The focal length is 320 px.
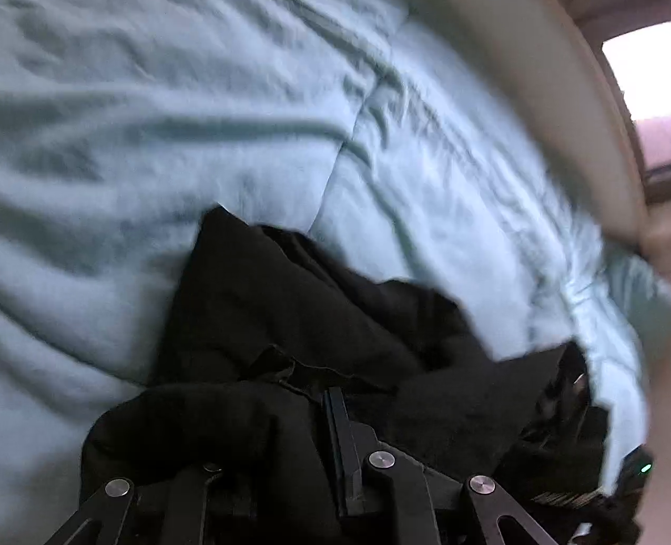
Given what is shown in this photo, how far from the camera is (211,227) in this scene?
162 mm

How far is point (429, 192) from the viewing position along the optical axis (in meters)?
0.30

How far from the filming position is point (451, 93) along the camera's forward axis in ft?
1.21

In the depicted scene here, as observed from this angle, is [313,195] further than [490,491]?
Yes

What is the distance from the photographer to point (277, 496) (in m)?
0.06

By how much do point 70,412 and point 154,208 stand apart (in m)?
0.12

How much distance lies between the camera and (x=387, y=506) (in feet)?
0.19

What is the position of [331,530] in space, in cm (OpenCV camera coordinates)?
(0.0, 5.7, 5.6)

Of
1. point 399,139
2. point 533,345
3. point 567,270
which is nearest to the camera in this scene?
point 399,139

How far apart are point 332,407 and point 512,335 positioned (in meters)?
0.37

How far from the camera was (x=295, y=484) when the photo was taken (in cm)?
6.6

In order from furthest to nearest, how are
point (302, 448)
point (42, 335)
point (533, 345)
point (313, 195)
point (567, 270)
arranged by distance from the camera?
1. point (567, 270)
2. point (533, 345)
3. point (313, 195)
4. point (42, 335)
5. point (302, 448)

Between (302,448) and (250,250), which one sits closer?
(302,448)

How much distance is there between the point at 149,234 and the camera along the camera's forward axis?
5.93 inches

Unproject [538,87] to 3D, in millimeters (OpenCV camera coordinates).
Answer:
(409, -380, 470)

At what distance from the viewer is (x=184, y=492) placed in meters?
0.06

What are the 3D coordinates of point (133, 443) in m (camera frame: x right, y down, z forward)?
(-0.061, 0.051, 0.074)

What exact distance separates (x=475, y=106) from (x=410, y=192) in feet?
0.83

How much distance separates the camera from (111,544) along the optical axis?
0.114 ft

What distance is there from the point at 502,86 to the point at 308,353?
0.61 metres

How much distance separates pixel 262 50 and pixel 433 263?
0.770 ft

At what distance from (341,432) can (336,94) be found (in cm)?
25.6

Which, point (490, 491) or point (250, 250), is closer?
point (490, 491)
